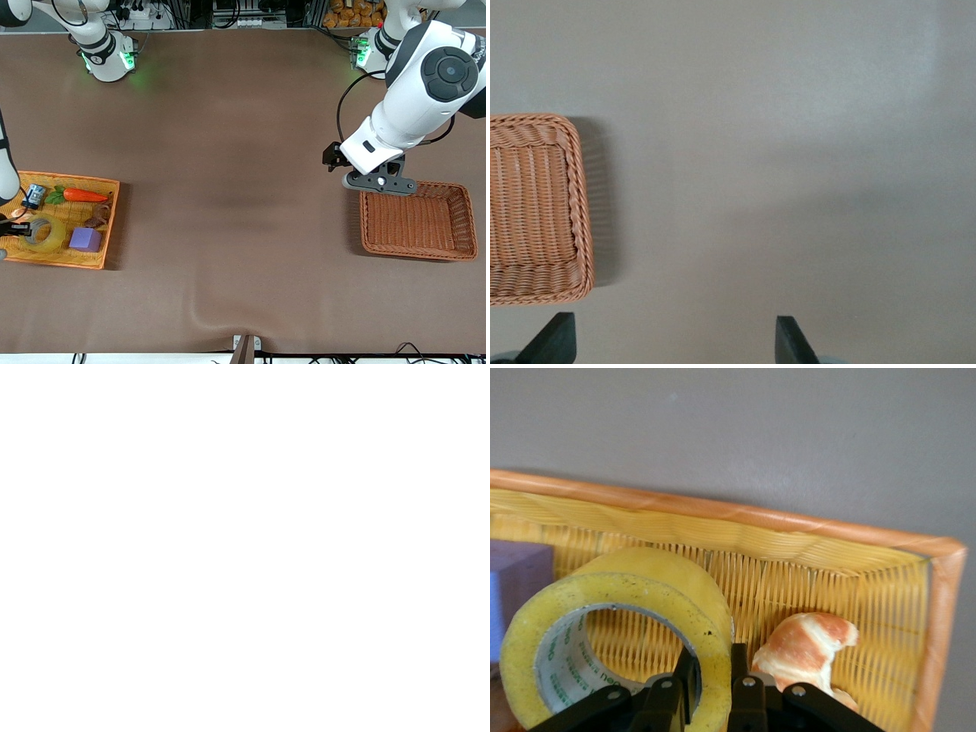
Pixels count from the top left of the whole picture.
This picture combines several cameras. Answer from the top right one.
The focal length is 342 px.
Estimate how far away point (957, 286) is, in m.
0.552
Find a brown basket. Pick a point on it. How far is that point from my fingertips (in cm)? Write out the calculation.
Where the fingertips would meet: at (676, 333), depth ≈ 16.4 cm
Brown basket: at (580, 211), depth ≈ 43.5 cm
Ahead = object depth - fingertip depth = 43.5 - 16.4 = 27.1 cm
Right of the fingertips ≈ -13.9 cm
Down from the fingertips ≈ -5.4 cm
Straight-line distance = sqrt(ahead^2 + right^2 + down^2) = sqrt(27.1^2 + (-13.9)^2 + (-5.4)^2) = 30.9 cm
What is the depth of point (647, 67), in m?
0.470
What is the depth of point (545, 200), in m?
0.483
